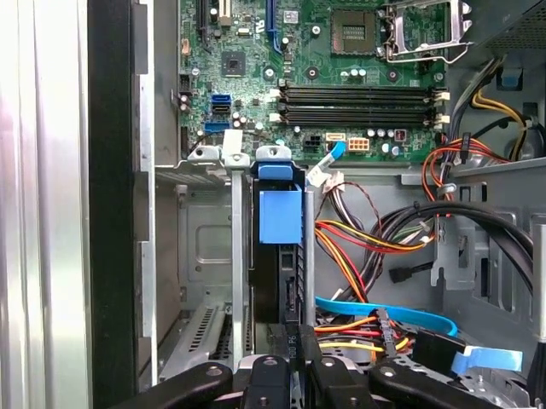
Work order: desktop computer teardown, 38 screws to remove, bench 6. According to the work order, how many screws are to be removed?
The work order says 38 screws are to be removed.
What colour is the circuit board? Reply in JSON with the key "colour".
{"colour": "green"}
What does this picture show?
It shows the inside of an open computer case, with a circuit board at the top, bundles of cables on the right and a black gripper at the bottom.
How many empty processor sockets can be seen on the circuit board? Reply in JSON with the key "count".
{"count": 1}
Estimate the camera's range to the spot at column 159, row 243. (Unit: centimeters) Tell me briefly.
Somewhere near 25.2 cm.
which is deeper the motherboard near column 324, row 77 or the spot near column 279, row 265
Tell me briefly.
The motherboard, I'd say.
